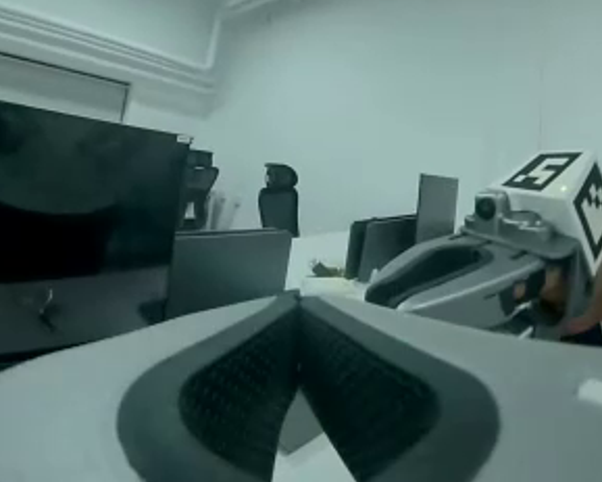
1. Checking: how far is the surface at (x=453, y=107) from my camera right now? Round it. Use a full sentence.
Relative to the camera, the surface at (x=453, y=107) sits at a depth of 1.9 meters.
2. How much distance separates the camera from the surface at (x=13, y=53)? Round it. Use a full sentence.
Along the camera's viewing axis, the surface at (x=13, y=53) is 2.1 meters out.
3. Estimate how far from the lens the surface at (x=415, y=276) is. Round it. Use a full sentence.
The surface at (x=415, y=276) has a depth from the camera of 0.2 meters.
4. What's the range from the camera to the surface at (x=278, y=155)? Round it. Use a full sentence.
The range from the camera to the surface at (x=278, y=155) is 3.0 meters.
